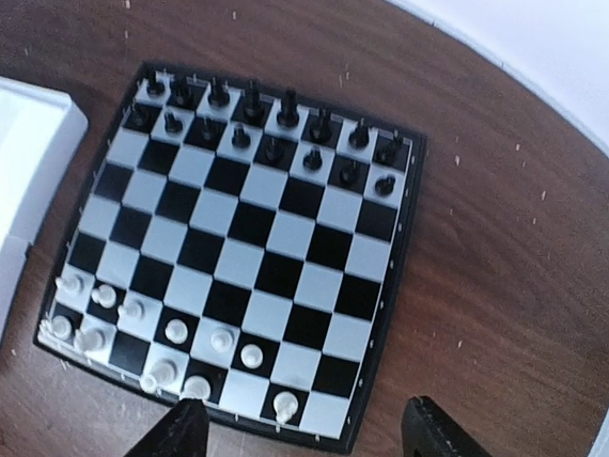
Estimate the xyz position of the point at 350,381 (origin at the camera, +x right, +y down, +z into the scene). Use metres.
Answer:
(0.036, 0.117, 0.260)

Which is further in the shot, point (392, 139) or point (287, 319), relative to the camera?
point (392, 139)

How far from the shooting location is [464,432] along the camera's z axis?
0.070 meters

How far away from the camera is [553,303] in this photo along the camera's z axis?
1.008 ft

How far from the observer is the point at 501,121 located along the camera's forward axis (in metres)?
0.347

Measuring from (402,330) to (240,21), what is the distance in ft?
1.135

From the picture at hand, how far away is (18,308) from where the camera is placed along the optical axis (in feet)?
0.843

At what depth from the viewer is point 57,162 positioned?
272mm

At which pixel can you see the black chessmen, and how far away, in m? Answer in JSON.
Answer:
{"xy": [289, 107], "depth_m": 0.273}

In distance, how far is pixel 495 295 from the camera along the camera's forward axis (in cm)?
30.3

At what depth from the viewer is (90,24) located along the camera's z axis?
1.079 ft

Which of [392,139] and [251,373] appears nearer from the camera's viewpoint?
[251,373]

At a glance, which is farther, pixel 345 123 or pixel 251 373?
pixel 345 123

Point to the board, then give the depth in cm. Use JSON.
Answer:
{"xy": [252, 223], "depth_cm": 27.9}

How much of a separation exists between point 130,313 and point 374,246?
19.8 cm

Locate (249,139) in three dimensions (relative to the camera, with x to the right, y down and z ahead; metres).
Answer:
(-0.045, -0.073, 0.290)

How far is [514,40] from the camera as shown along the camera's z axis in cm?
34.7

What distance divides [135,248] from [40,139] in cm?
17.0

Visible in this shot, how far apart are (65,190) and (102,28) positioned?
0.658 ft
